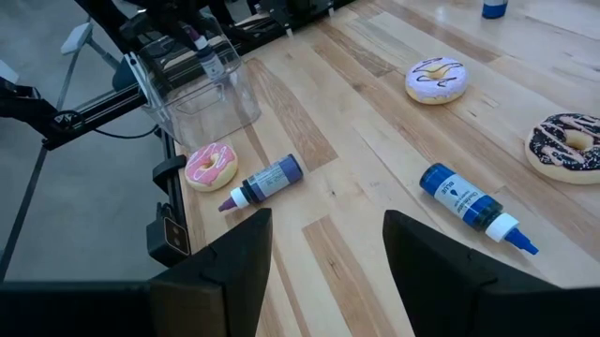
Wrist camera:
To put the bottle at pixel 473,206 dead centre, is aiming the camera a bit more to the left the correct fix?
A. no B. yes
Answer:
A
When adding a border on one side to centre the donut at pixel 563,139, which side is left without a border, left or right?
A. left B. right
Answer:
A
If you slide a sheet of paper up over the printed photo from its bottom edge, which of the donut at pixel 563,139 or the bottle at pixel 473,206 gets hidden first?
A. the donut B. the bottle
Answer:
B
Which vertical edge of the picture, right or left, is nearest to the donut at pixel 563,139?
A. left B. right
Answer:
B
